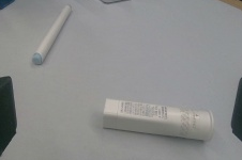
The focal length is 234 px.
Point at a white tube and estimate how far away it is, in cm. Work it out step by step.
Position in the image: (158, 119)
Edges: (103, 113), (212, 126)
Apparent size = sqrt((212 - 103)**2 + (126 - 113)**2) = 110 px
Physical size ~ 8.7 cm
Depth = focal length * physical size / apparent size = 234 * 8.7 / 110 = 18.5 cm
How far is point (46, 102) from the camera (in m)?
0.222
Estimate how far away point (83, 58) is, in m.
0.281
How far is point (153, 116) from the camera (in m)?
0.188
